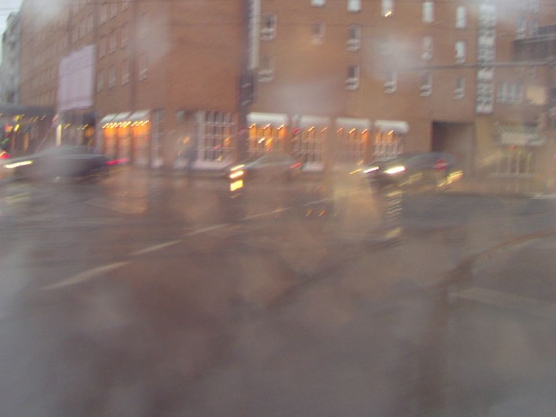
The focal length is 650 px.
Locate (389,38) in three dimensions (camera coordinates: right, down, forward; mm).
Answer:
(8382, -12531, 51576)

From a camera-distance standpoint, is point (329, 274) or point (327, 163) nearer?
point (329, 274)

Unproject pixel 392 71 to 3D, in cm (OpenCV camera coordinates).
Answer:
(866, -1021, 5228)

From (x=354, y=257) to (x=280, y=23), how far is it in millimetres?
38171

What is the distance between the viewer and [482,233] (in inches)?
1016

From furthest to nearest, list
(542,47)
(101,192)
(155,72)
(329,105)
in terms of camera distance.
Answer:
(329,105) → (155,72) → (542,47) → (101,192)

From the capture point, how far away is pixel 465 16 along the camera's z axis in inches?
2222

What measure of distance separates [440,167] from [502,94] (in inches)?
1467

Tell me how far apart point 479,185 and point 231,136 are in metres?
21.2

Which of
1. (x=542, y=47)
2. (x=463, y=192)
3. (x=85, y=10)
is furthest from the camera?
(x=85, y=10)

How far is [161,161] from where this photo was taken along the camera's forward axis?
40786mm

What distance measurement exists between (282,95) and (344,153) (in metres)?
8.74

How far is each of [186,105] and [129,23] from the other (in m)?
8.07

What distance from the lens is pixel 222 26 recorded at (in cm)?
4245

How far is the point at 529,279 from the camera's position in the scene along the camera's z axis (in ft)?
26.1

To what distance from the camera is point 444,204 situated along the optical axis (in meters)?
25.9

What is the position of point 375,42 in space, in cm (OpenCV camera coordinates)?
(720, -1205, 5069)

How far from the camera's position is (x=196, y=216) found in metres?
12.4

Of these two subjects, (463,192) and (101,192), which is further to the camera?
(463,192)

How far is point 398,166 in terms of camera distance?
31348mm

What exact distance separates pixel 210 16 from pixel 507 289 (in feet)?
123

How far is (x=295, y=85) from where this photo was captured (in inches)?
1833

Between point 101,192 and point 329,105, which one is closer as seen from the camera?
point 101,192
